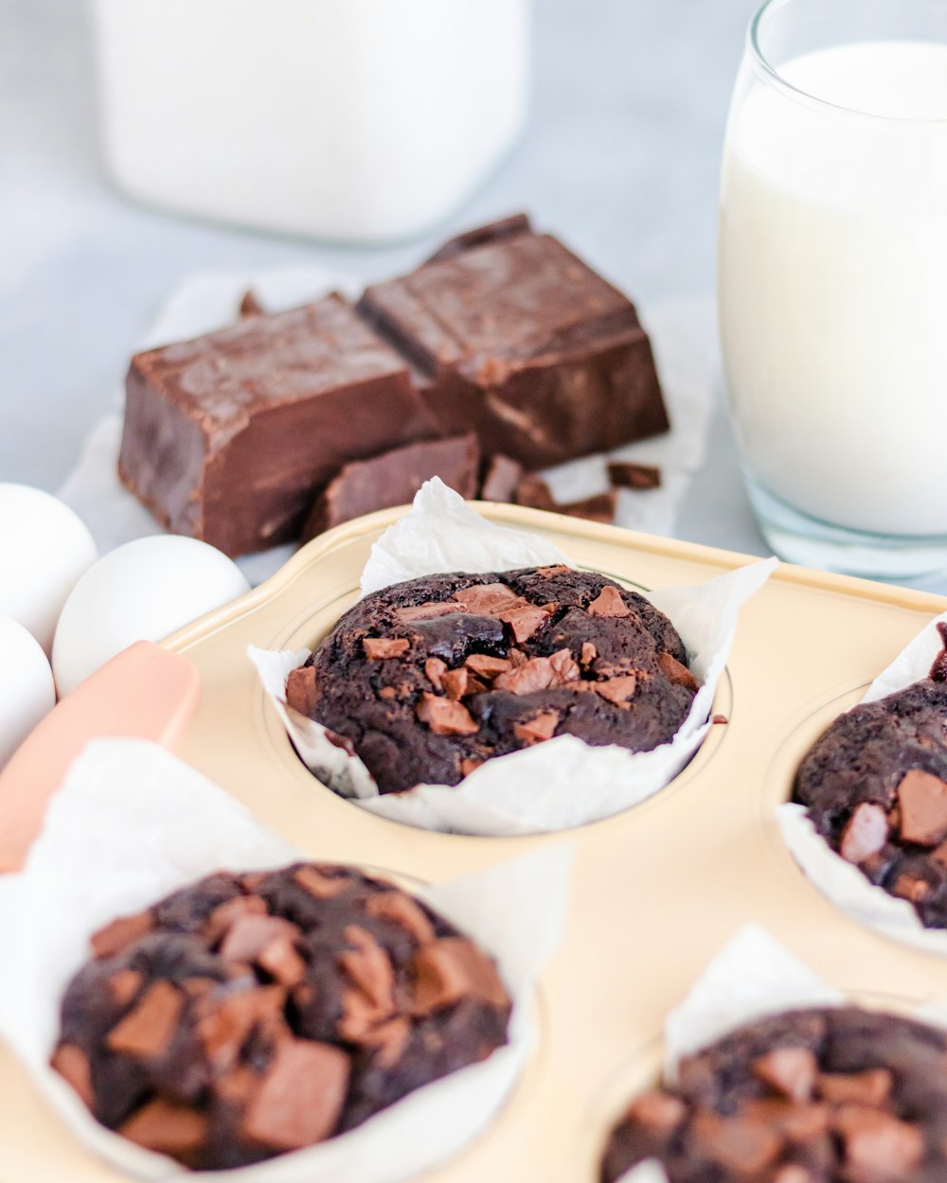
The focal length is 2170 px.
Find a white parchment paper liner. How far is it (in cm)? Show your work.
Location: (544, 766)
Endpoints: (268, 691), (715, 687)
Size in pixels = √((715 - 268)² + (691 - 687)²) = 447 px
Real size ≈ 8.0 cm
Depth = focal length × real size / size in pixels = 2170 × 8.0 / 447 = 38.8 cm
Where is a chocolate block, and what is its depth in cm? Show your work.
Location: (263, 421)
Endpoints: (123, 481), (402, 360)
Size in pixels = √((402 - 123)² + (481 - 360)²) = 304 px
Real size ≈ 6.9 cm
Depth = focal length × real size / size in pixels = 2170 × 6.9 / 304 = 49.3 cm
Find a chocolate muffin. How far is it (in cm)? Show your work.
Location: (273, 1013)
Endpoints: (56, 1051), (496, 970)
Size in pixels = √((496 - 56)² + (1051 - 970)²) = 447 px
Real size ≈ 6.7 cm
Depth = focal length × real size / size in pixels = 2170 × 6.7 / 447 = 32.5 cm
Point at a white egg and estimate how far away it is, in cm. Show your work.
Location: (140, 601)
Endpoints: (52, 651), (223, 554)
Size in pixels = √((223 - 52)² + (651 - 554)²) = 197 px
Real size ≈ 3.8 cm
Depth = focal length × real size / size in pixels = 2170 × 3.8 / 197 = 41.9 cm
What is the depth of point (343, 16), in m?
0.544
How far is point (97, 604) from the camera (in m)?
0.423
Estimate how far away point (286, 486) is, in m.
0.497
